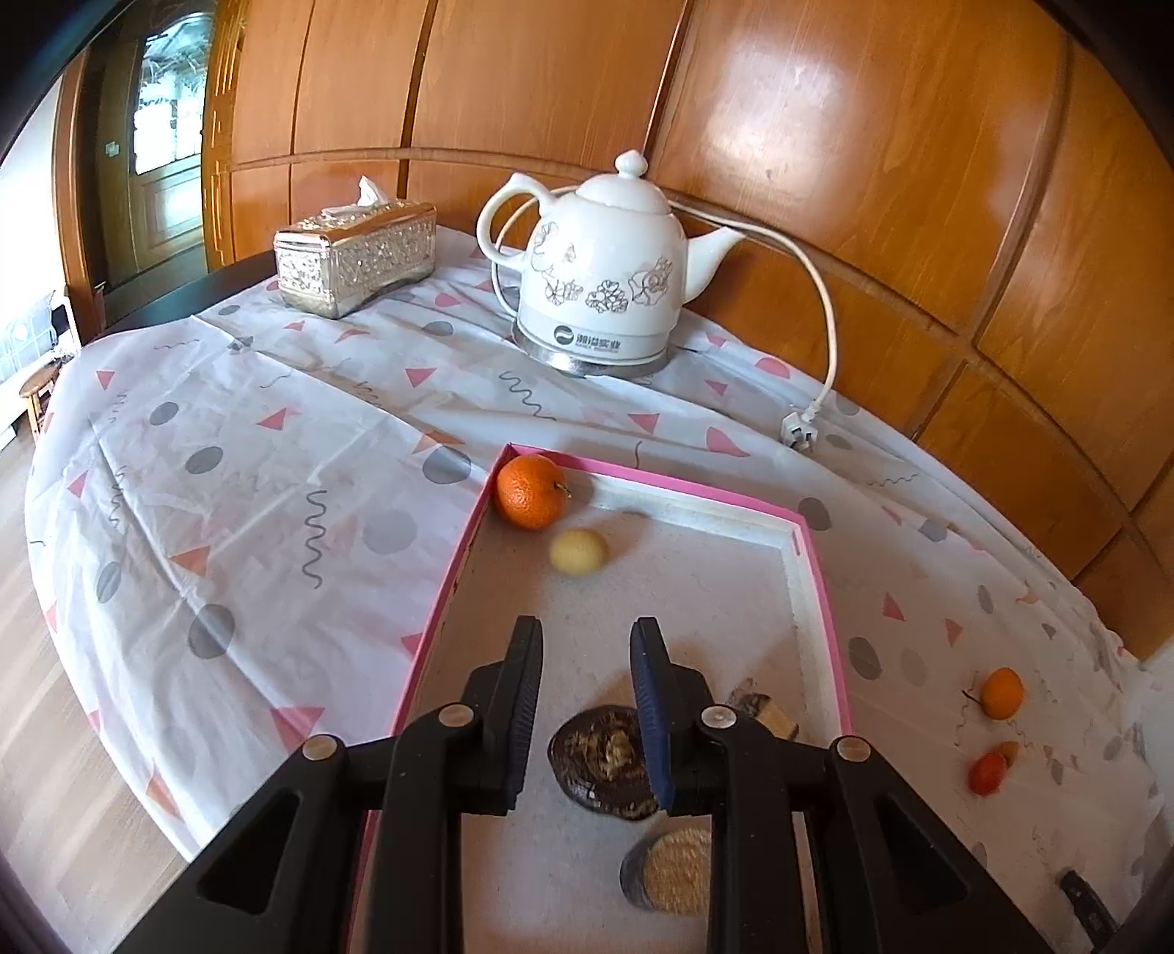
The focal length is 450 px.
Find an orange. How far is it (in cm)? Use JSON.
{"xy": [532, 494], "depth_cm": 21.8}
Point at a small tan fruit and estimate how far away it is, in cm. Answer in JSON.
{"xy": [577, 551], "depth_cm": 21.8}
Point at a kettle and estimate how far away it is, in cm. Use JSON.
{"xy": [609, 266], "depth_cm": 30.8}
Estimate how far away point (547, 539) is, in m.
0.237
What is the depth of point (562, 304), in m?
0.334
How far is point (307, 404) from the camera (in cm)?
28.1
